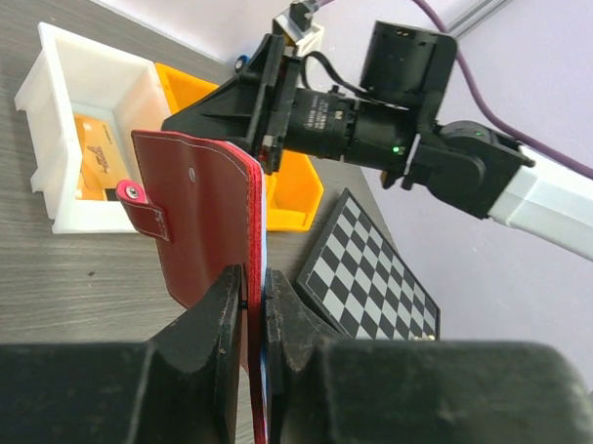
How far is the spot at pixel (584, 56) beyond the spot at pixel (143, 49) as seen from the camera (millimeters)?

200mm

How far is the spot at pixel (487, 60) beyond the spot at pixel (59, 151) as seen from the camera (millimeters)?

547mm

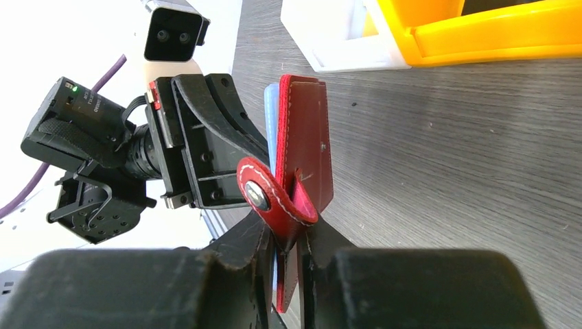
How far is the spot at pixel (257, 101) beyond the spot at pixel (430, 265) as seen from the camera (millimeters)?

483mm

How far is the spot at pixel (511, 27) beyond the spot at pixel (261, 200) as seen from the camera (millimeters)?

52mm

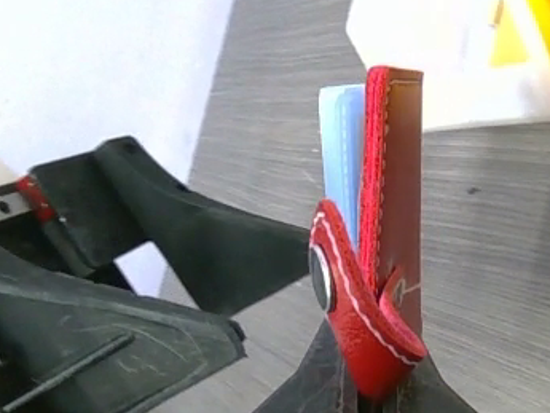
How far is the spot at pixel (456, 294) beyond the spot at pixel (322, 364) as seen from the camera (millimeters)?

252mm

